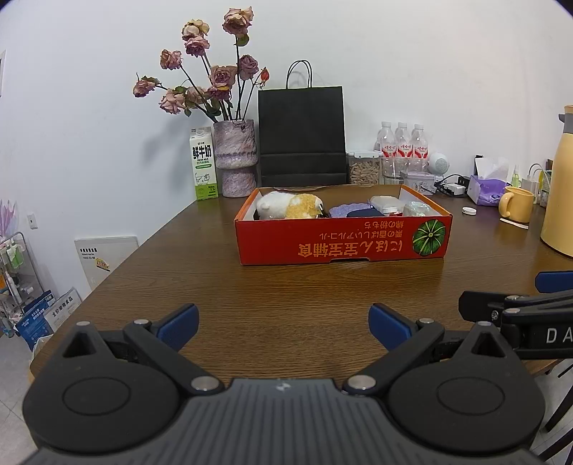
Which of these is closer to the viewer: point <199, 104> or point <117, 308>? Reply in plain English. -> Of point <199, 104> and point <117, 308>, the one in front from the camera's view is point <117, 308>.
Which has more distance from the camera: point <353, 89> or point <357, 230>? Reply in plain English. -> Between point <353, 89> and point <357, 230>, the one that lies farther from the camera is point <353, 89>.
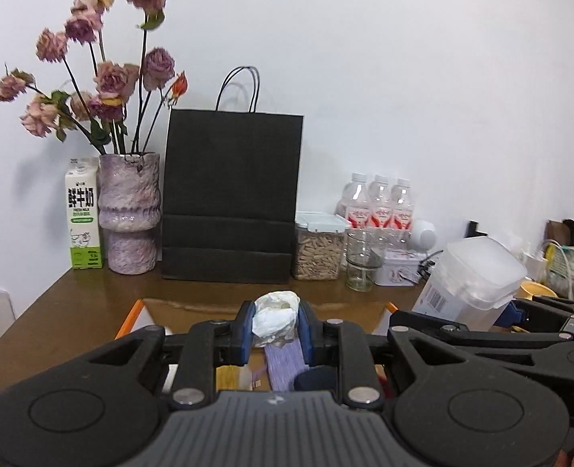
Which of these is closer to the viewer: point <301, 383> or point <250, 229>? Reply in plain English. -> Of point <301, 383> and point <250, 229>, the one in front from the camera's view is point <301, 383>.
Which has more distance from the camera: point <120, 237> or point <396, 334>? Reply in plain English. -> Between point <120, 237> and point <396, 334>, the one that lies farther from the camera is point <120, 237>.
